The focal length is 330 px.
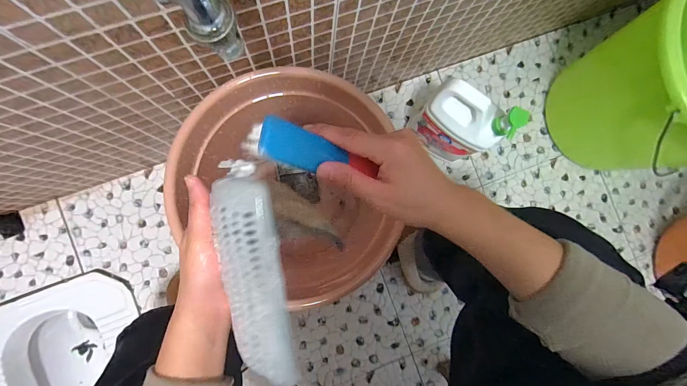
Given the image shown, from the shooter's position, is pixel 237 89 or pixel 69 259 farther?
pixel 69 259

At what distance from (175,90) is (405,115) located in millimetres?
509

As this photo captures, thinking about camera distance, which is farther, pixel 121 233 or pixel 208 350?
pixel 121 233

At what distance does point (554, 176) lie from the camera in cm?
82.7

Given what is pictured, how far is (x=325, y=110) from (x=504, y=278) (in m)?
0.38

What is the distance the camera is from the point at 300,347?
0.73 m

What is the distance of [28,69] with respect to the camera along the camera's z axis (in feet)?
1.05

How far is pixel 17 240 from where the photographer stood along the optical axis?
0.71m

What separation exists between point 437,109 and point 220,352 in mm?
511

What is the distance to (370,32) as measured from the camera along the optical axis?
1.640 ft

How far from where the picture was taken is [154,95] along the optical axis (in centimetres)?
45.3

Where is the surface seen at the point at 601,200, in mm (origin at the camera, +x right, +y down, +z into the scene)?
(654, 19, 831)

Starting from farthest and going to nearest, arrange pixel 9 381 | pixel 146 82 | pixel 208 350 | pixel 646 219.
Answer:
pixel 646 219
pixel 9 381
pixel 146 82
pixel 208 350

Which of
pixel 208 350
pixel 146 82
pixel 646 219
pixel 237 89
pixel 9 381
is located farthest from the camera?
pixel 646 219

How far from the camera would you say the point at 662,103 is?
1.700ft

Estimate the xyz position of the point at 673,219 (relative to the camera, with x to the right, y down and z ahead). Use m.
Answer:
(0.868, 0.071, 0.862)

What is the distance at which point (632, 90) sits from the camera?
576 millimetres

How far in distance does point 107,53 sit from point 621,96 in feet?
2.64

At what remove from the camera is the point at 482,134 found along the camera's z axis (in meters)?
0.59

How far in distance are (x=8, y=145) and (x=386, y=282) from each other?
2.276 ft

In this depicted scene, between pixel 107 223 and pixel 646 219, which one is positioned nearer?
pixel 107 223

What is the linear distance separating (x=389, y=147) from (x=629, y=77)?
60.0 centimetres

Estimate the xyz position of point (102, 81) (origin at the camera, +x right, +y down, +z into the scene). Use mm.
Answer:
(-280, -130, 381)
